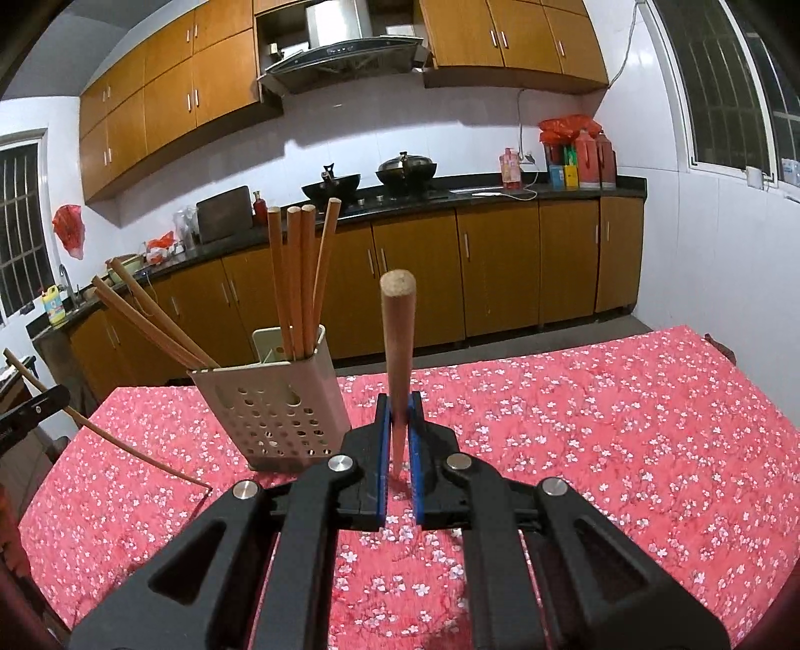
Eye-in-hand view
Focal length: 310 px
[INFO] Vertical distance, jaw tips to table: 160 mm.
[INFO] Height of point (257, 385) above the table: 119 mm.
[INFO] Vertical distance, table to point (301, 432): 56 mm.
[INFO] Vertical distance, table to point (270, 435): 54 mm.
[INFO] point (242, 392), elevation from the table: 113 mm.
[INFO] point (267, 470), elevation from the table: 0 mm.
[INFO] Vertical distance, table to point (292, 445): 42 mm.
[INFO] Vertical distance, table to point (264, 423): 73 mm.
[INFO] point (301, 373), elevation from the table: 128 mm.
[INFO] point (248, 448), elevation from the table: 35 mm.
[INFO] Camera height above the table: 249 mm.
